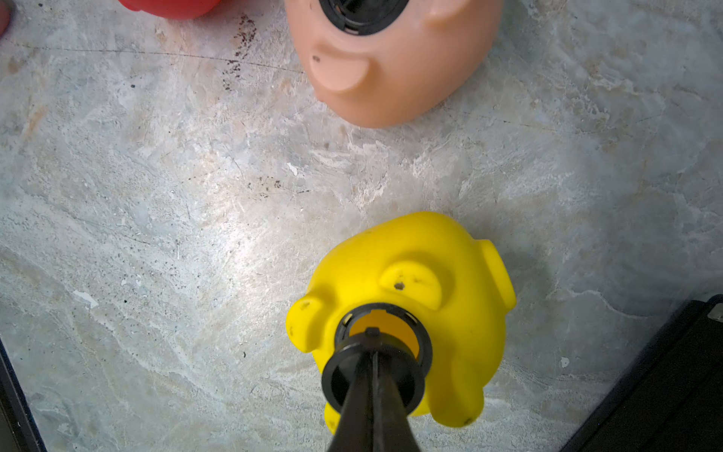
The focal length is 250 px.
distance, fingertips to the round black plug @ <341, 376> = 11 mm
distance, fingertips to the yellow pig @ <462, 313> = 51 mm
